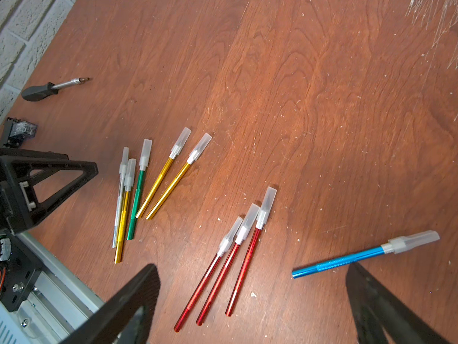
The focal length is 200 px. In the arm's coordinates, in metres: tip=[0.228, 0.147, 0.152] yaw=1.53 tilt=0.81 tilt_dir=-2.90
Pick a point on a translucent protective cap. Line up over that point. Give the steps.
Translucent protective cap: pixel (270, 195)
Going straight down, the gripper lands at: (289, 248)
Offset right in the image ~ -0.021 m
Offset up in the image ~ 0.056 m
Image right, in the arm's axes = (cos(yaw), sin(yaw)) = (cos(1.53), sin(1.53)) = (0.041, 0.999)
Image up, in the arm's axes = (-sin(yaw), cos(yaw)) = (-0.999, 0.041)
Move = offset right * image right + offset up * image up = -0.021 * (0.041, 0.999) + 0.056 * (-0.999, 0.041) = (-0.057, -0.019) m
Target = tip + move = (0.228, 0.147) + (-0.057, -0.019) = (0.171, 0.128) m
Length of the move = sqrt((-0.057)**2 + (-0.019)**2) = 0.060 m
Lined up before the move (within 0.02 m)? 0.060 >= 0.02, so no
